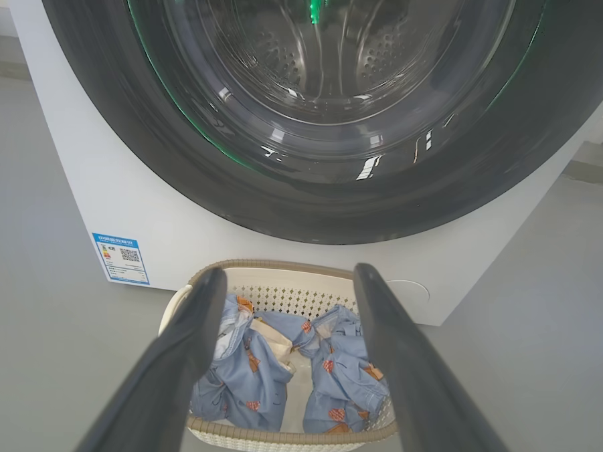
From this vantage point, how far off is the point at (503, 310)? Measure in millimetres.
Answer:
Close to 641 millimeters.
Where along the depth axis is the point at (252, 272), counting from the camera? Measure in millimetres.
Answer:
It's 469 millimeters away.
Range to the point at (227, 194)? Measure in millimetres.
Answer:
361 millimeters or so.
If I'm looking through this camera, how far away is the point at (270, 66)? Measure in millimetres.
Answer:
I'd say 344 millimeters.
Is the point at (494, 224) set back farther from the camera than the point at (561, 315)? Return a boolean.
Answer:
false
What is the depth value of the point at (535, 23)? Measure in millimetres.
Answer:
It's roughly 254 millimeters from the lens.
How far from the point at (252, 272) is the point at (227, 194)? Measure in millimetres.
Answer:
The distance is about 147 millimeters.
